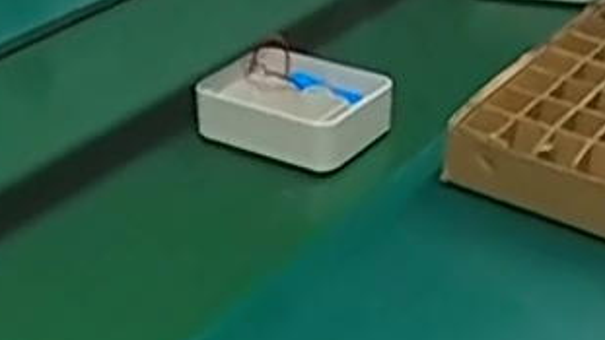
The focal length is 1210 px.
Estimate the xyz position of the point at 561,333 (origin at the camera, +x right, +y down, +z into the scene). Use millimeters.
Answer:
(149, 94, 708)

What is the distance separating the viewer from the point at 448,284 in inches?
29.93

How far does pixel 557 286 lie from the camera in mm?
756

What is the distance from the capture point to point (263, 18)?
1.378 meters

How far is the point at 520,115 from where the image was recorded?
33.04 inches

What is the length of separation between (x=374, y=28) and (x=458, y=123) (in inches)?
20.04

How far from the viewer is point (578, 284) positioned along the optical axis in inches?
29.91

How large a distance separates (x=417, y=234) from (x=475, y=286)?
65mm

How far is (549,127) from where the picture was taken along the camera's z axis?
82.2 centimetres

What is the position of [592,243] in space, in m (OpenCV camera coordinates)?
(0.187, 0.047, 0.789)

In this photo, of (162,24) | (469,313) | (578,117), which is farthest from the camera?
(162,24)

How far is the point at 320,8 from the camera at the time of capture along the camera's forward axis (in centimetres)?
139.3

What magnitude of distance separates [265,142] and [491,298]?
8.66 inches

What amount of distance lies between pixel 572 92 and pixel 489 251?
0.153 m

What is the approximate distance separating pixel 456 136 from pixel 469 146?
11 mm

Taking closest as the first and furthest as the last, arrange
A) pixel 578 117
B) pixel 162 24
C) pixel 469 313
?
pixel 469 313 → pixel 578 117 → pixel 162 24

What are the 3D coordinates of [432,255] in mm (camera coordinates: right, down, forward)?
(84, 55, 787)

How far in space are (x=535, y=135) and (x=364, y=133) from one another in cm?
12.8

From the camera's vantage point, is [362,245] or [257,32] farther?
[257,32]

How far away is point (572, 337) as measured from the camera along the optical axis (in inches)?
27.85

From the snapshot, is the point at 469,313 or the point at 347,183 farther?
the point at 347,183

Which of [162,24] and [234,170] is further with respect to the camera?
[162,24]

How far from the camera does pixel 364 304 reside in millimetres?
745
